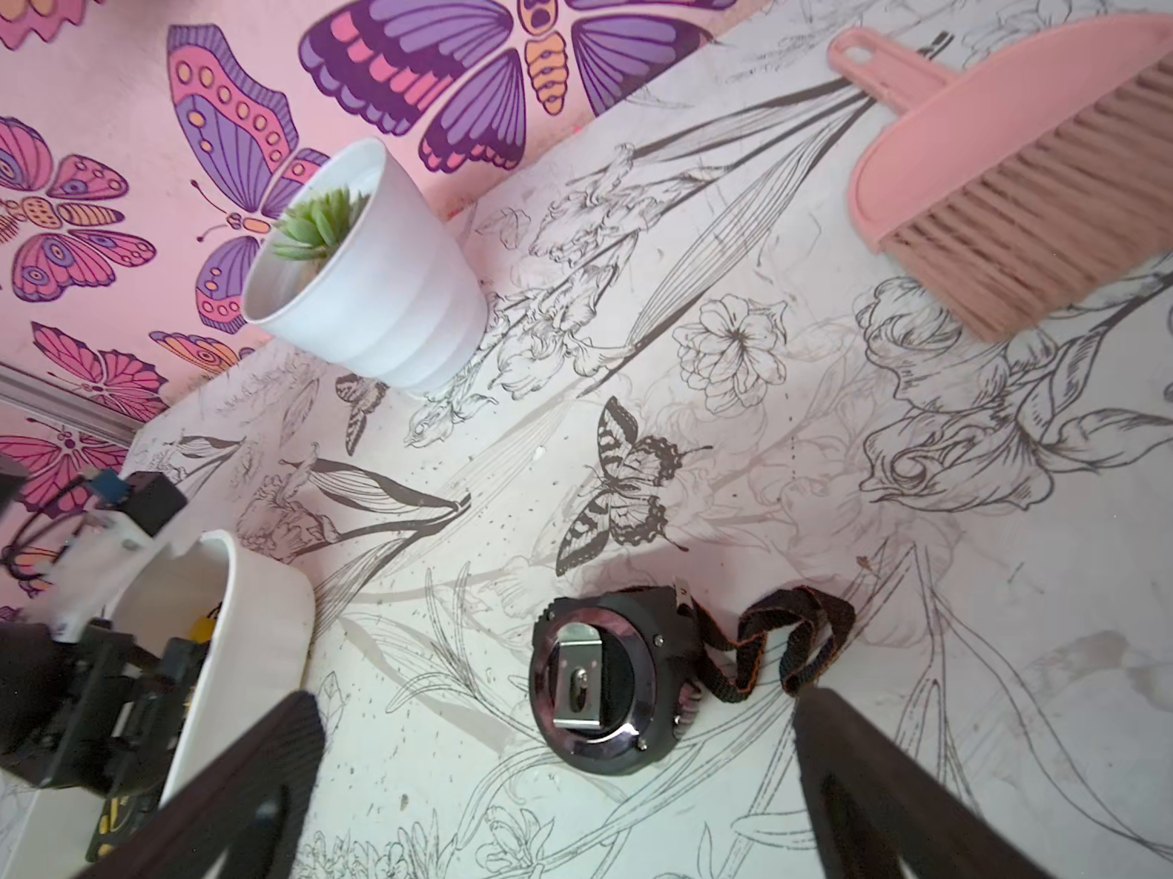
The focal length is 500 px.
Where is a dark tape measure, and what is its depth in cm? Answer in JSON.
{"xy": [621, 662], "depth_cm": 17.9}
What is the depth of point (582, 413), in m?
0.281
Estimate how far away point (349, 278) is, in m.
0.267
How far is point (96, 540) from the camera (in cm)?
28.4
